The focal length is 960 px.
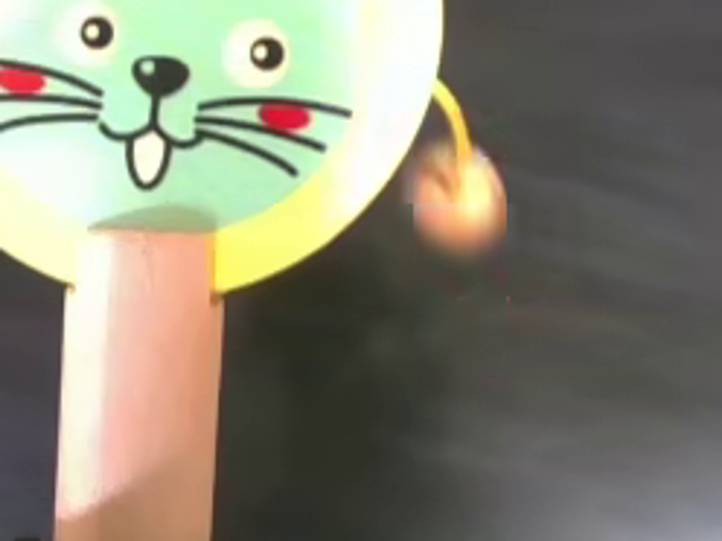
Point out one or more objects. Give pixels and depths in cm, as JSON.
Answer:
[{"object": "rattle drum", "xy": [170, 15], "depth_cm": 8.4}]

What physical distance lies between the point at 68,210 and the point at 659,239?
0.493ft

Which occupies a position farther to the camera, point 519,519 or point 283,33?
point 519,519

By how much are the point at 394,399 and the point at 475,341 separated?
2.0cm

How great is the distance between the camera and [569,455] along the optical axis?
0.201 metres

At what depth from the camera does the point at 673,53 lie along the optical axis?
8.44 inches

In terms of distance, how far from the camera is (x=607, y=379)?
0.204 m

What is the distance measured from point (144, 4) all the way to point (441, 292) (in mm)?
131

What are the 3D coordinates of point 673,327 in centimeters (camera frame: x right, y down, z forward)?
(5.9, 1.1, 20.5)

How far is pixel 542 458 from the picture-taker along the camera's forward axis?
201mm

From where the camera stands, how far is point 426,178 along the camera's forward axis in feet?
0.691

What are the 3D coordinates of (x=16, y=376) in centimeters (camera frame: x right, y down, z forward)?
(-7.7, 2.4, 20.4)

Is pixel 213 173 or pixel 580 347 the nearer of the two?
pixel 213 173

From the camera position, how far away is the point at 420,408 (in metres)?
0.203

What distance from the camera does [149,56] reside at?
0.084 metres

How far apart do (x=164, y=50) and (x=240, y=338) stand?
0.126 m

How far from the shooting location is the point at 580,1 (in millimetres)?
217
